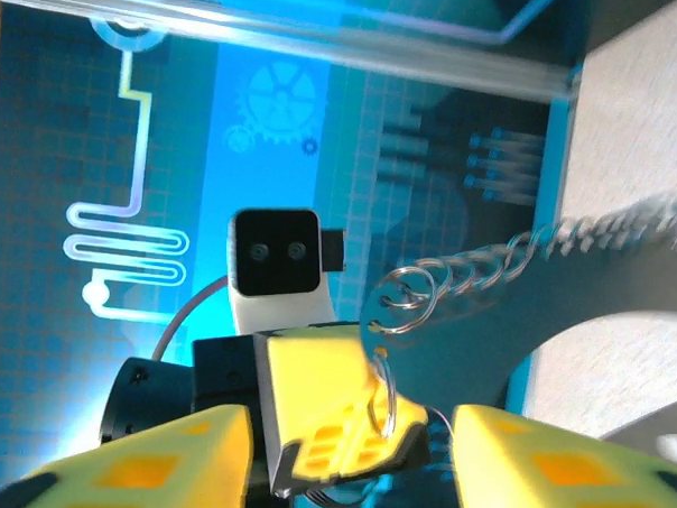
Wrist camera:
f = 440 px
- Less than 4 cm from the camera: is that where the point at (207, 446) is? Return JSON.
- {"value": false}
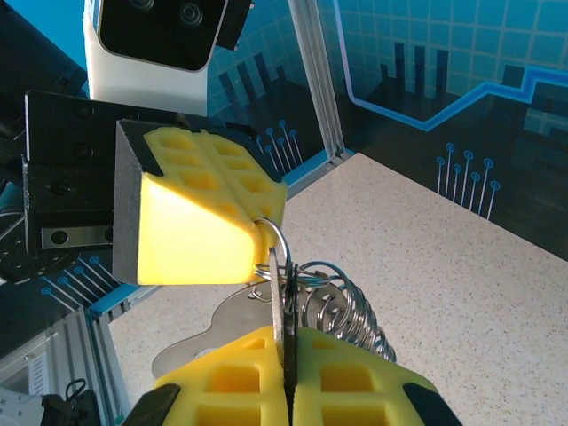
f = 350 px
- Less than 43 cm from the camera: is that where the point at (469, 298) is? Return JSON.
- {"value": false}
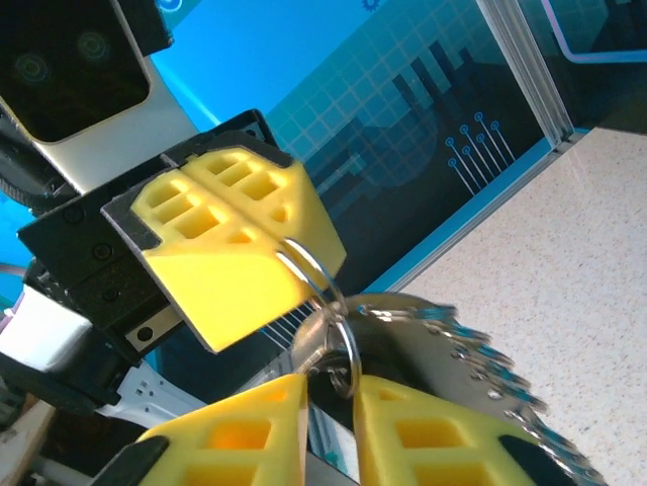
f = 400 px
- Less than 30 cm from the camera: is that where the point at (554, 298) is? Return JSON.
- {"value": false}
